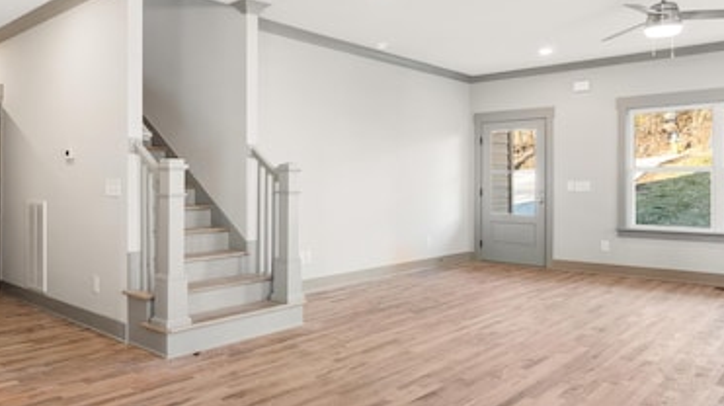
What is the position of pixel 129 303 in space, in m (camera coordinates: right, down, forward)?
(-1.66, 0.72, 3.89)

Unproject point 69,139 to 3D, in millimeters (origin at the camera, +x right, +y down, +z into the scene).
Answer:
(-2388, -518, 4369)

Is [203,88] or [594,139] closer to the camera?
[203,88]

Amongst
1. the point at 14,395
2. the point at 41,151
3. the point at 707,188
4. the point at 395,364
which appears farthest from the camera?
the point at 707,188

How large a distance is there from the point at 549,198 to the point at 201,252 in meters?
5.25

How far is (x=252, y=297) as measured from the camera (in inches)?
179

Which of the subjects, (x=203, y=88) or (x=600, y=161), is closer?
(x=203, y=88)

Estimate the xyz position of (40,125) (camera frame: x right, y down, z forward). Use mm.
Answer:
(-2853, -684, 4708)

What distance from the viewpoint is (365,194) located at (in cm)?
667

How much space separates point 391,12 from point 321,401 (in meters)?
3.65

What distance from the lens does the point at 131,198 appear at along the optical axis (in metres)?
3.87

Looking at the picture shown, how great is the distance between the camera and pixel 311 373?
3.46 m

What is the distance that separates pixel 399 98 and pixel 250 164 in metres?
2.98

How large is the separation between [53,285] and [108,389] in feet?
6.63

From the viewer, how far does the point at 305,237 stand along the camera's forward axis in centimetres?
595

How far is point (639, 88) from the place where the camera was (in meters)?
7.63

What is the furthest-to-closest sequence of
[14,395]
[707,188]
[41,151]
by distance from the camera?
[707,188] > [41,151] > [14,395]

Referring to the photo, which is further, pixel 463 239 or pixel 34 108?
pixel 463 239

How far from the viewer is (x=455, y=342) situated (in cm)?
431

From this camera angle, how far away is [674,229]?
24.6ft

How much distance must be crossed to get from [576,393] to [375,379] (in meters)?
1.09

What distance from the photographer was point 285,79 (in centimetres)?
568

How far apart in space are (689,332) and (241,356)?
3.49m
